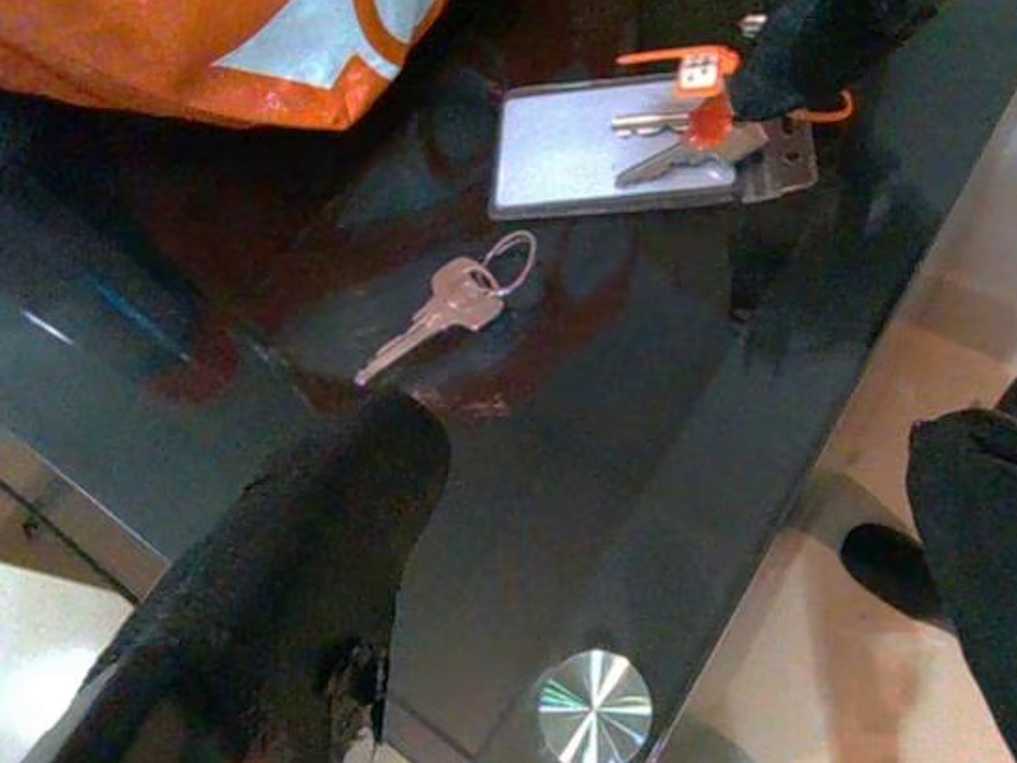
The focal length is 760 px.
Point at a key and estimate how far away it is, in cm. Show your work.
Pixel: (467, 301)
Endpoints: (375, 355), (492, 277)
Apparent span = √((492 - 375)² + (355 - 277)²) = 141 px
Actual span ≈ 4.3 cm
Distance from the camera = focal length · actual span / apparent span = 760 · 4.3 / 141 = 23.2 cm
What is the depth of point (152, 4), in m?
0.22
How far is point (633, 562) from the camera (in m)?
0.19
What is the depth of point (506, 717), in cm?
18.2
